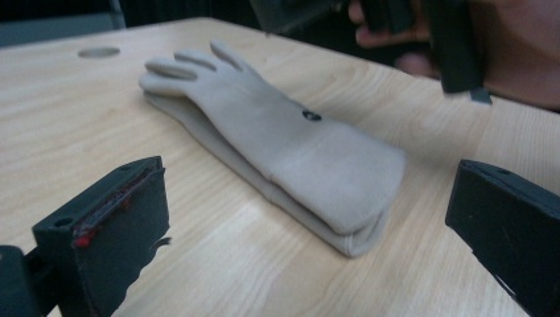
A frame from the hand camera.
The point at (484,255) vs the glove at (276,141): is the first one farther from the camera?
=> No
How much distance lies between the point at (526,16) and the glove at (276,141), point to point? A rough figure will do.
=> 0.15 m
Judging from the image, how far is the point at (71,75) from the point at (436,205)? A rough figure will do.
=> 0.38 m
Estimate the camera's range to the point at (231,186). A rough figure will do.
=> 0.19 m
